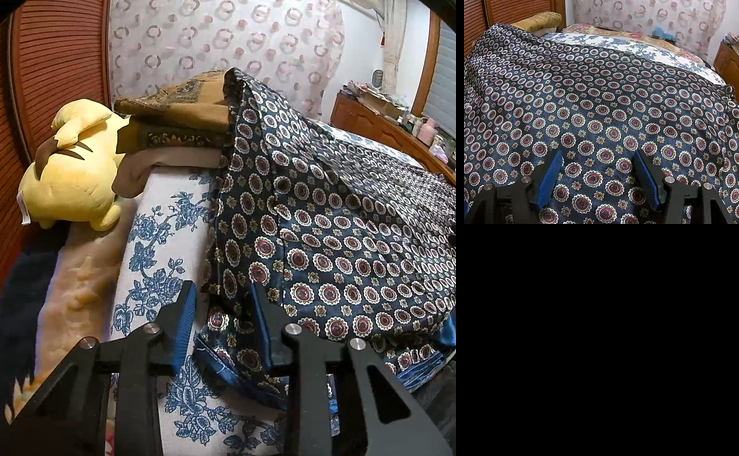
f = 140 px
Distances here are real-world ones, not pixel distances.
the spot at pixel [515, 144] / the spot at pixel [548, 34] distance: 41 cm
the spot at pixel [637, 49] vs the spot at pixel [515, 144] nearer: the spot at pixel [515, 144]
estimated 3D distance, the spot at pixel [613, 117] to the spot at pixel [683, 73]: 15 cm
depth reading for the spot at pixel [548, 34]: 40 cm
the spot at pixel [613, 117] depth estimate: 15 cm
